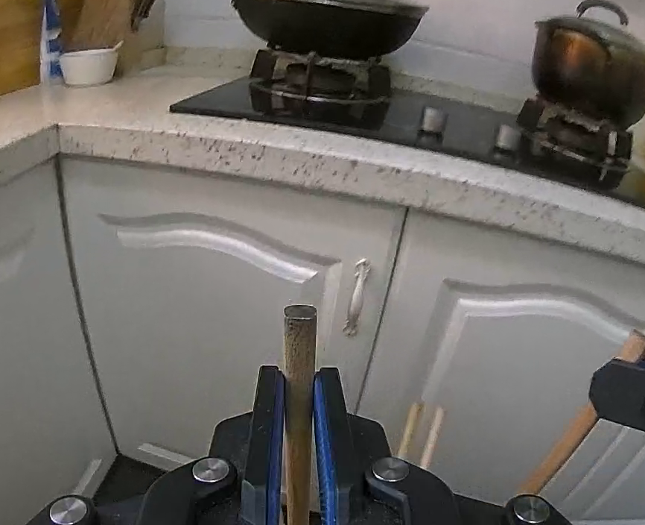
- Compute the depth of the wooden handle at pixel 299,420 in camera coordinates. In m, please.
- 0.115 m
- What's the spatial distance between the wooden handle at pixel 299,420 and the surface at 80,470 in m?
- 0.833 m
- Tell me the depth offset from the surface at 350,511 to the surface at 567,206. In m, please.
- 0.368 m
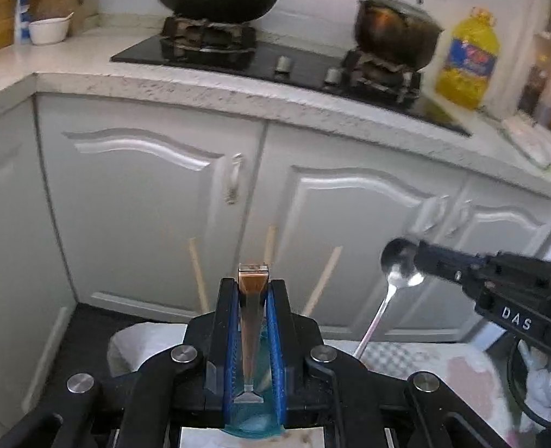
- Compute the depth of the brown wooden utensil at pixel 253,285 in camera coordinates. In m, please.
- 0.119 m
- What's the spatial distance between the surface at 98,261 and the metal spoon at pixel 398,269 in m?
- 0.767 m
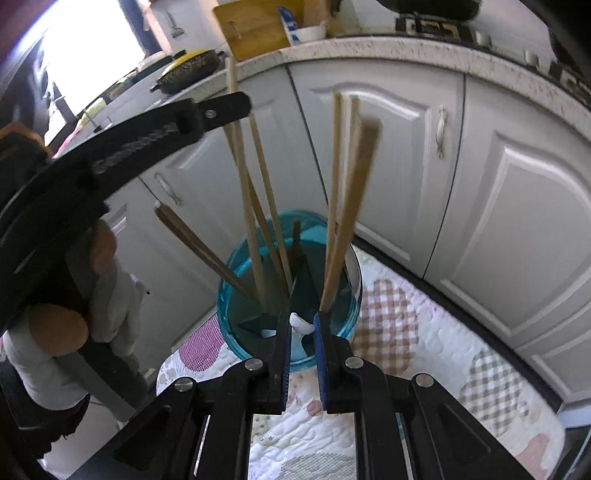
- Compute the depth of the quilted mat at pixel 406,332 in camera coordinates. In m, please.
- 0.239 m
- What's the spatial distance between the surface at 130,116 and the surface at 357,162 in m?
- 1.071 m
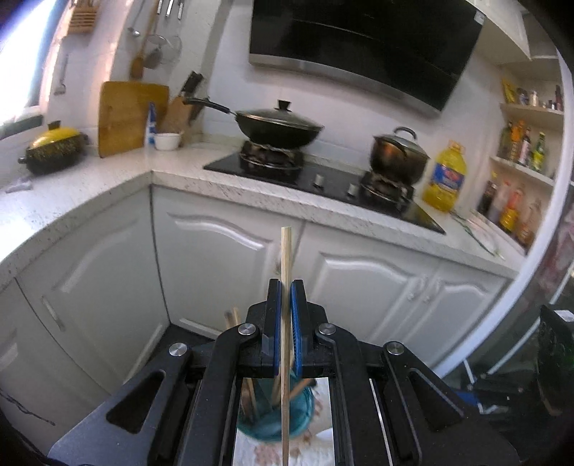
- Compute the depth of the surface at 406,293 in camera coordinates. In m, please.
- 0.621 m
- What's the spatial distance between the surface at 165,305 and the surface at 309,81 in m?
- 1.194 m
